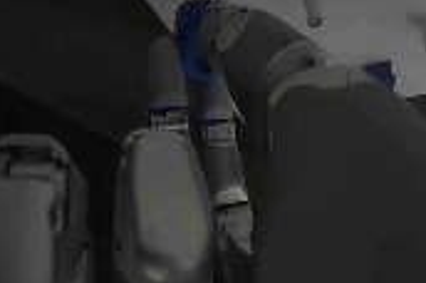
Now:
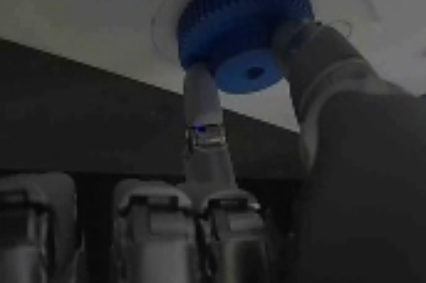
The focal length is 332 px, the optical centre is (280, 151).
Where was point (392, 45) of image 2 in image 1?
out of view
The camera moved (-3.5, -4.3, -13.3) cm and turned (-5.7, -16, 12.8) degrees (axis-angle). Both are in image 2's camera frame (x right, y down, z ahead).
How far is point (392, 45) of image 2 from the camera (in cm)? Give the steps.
Same point in image 1: out of view, so can't triangulate
Estimated depth ≈ 20.2 cm
